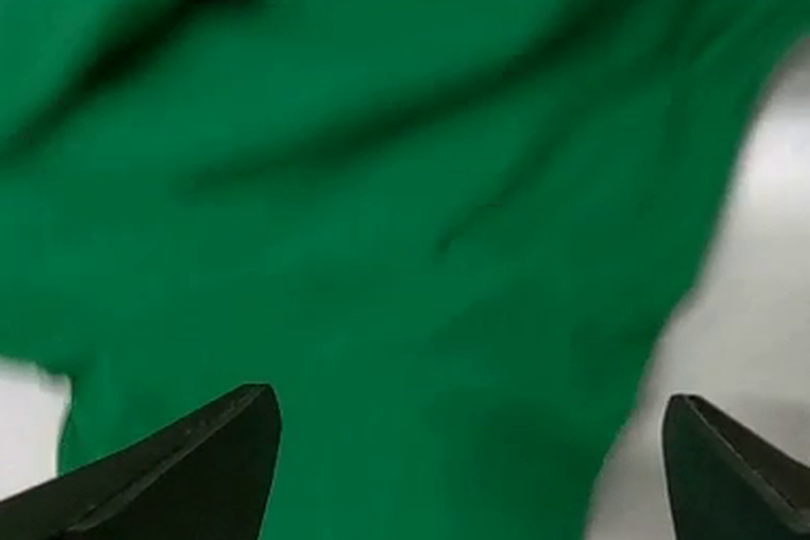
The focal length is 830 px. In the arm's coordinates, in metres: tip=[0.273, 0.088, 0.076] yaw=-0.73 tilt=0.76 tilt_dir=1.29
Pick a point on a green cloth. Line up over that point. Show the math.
Green cloth: pixel (363, 119)
Where the gripper would land: (575, 338)
Error right in the image ≈ -0.057 m
Error up in the image ≈ 0.053 m
Image right, in the arm's axes = (cos(yaw), sin(yaw)) = (cos(-0.73), sin(-0.73)) = (0.745, -0.667)
Image up, in the arm's axes = (-sin(yaw), cos(yaw)) = (0.667, 0.745)
Move = error right × image right + error up × image up = -0.057 × (0.745, -0.667) + 0.053 × (0.667, 0.745) = (-0.007, 0.078) m
Goal = tip + move = (0.273, 0.088) + (-0.007, 0.078) = (0.266, 0.166) m
Distance to move = √((-0.007)² + 0.078²) = 0.078 m
Lined up to begin with (within 0.02 m)? 0.078 ≥ 0.02, so no
